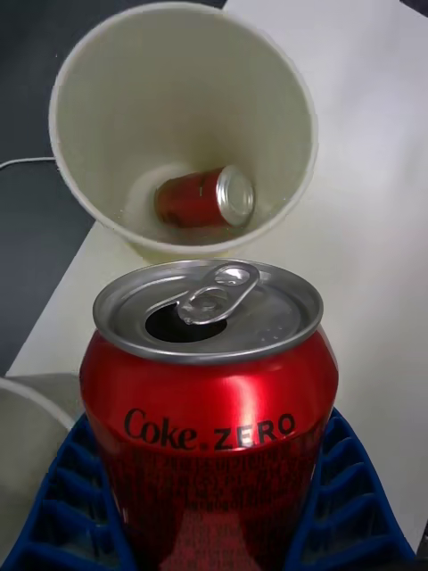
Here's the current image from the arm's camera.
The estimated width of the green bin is 20.9 cm.
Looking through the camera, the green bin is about 34.0 cm away.
